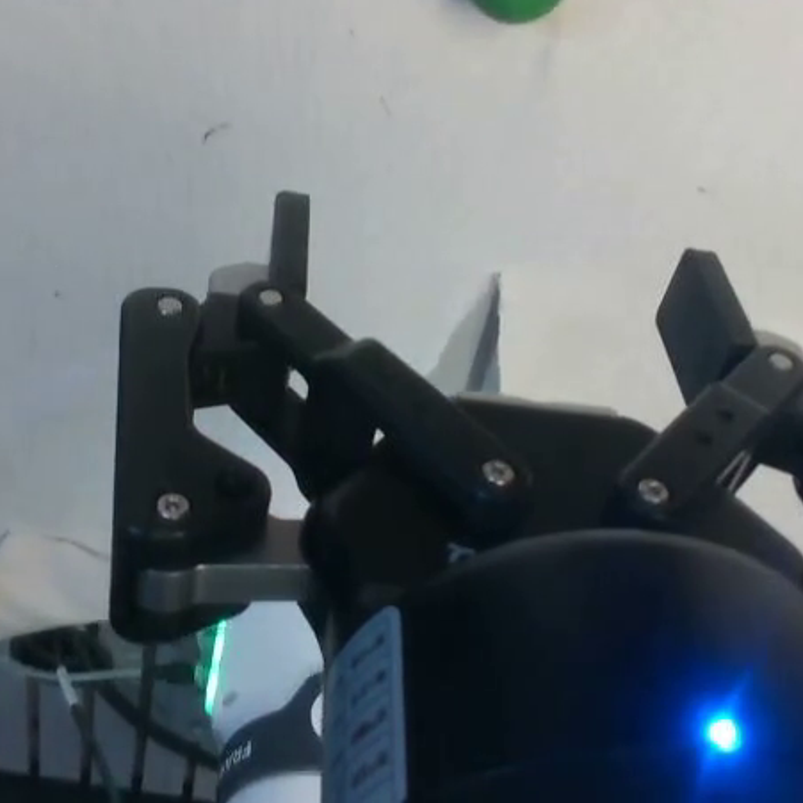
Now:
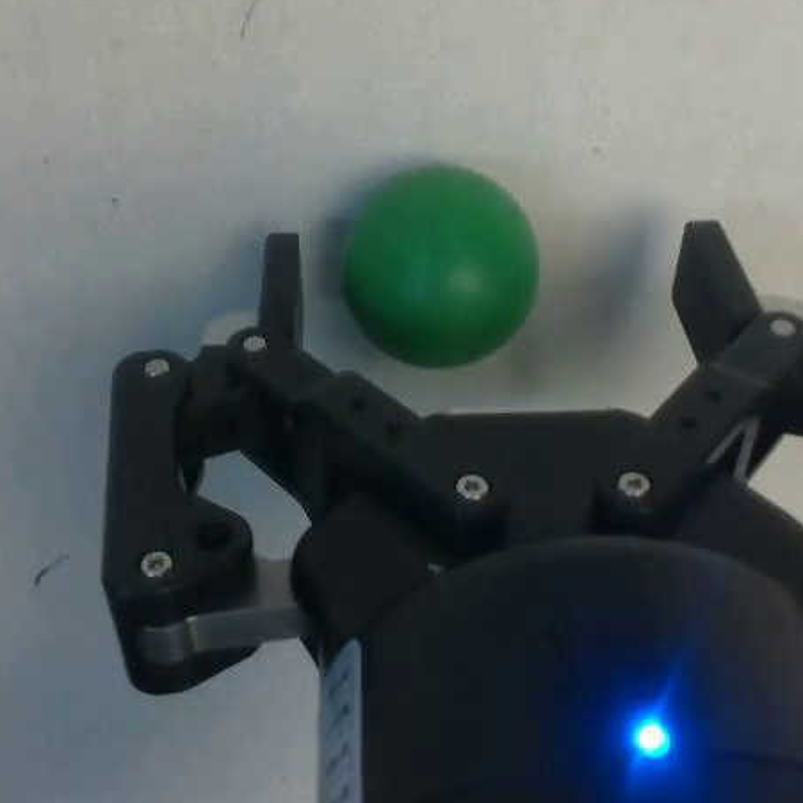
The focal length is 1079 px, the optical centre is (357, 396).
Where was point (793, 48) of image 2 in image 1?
out of view
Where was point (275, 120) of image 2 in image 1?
out of view
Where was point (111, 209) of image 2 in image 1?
out of view
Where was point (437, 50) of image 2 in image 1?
out of view
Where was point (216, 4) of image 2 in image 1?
out of view
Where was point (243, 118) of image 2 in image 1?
out of view
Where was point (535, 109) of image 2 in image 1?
out of view
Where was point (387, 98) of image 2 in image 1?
out of view
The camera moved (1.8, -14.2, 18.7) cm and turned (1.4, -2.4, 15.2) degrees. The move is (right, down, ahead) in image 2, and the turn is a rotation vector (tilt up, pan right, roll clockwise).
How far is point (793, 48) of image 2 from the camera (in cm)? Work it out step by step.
In image 1: out of view, so can't triangulate
Depth by eye ≈ 23.6 cm
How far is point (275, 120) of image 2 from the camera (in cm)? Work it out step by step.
In image 1: out of view, so can't triangulate
Depth by eye ≈ 23.8 cm
